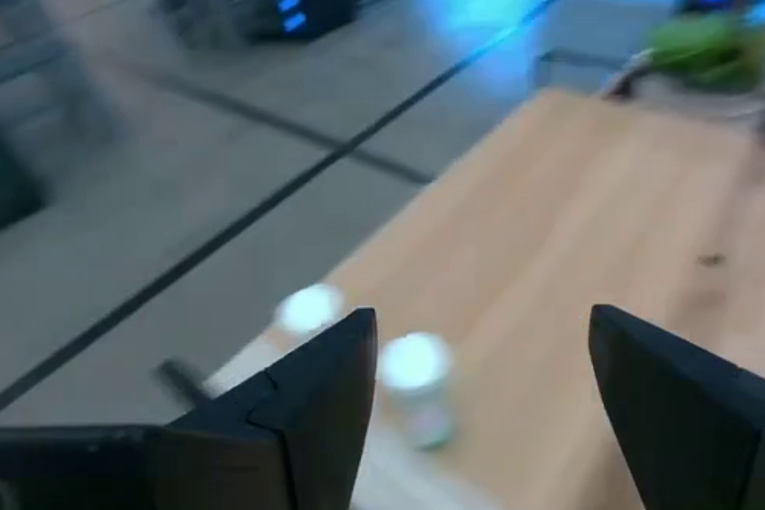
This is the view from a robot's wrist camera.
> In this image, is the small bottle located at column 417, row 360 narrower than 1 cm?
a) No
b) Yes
a) No
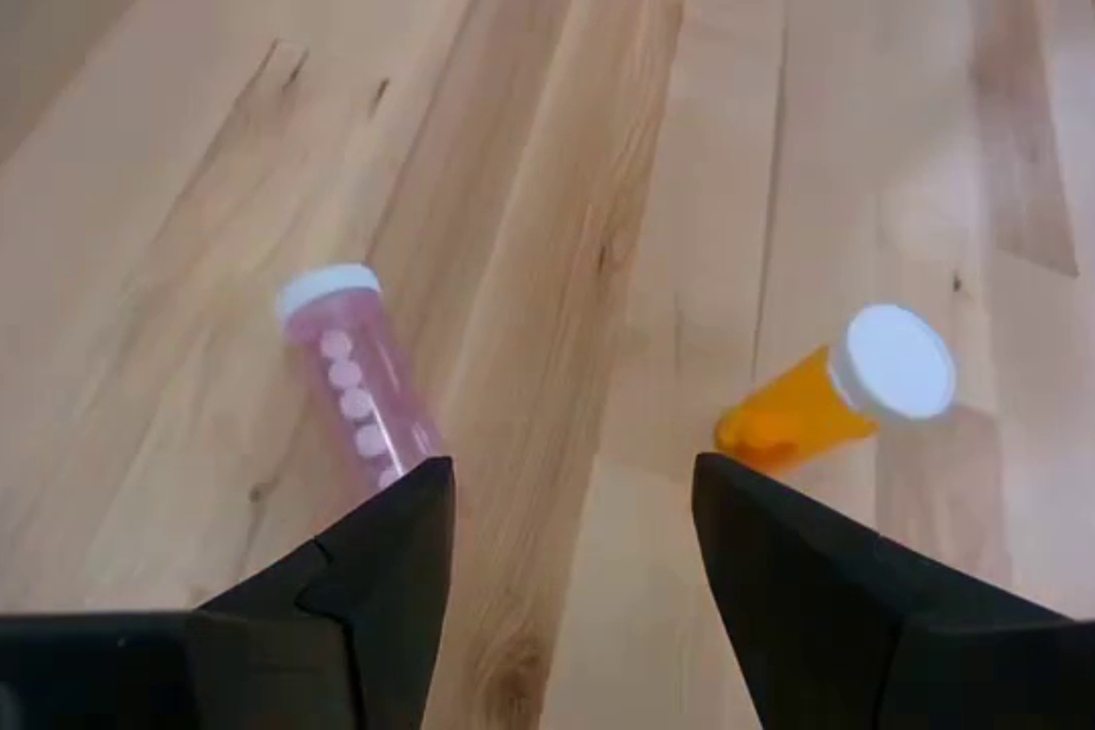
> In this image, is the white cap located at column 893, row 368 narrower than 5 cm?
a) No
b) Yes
b) Yes
